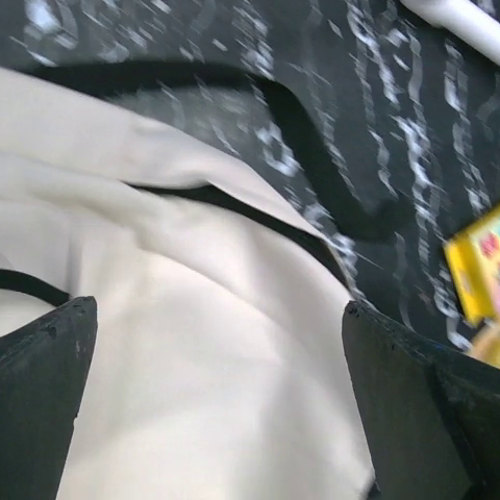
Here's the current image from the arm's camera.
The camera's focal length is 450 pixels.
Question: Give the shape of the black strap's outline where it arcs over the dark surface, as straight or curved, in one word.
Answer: Curved

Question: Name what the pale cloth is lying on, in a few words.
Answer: a black surface with white streaks

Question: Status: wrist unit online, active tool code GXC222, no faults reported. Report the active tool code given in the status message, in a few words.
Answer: GXC222

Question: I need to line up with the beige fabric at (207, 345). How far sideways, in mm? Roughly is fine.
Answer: left by 8

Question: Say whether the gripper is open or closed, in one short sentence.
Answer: The gripper is open.

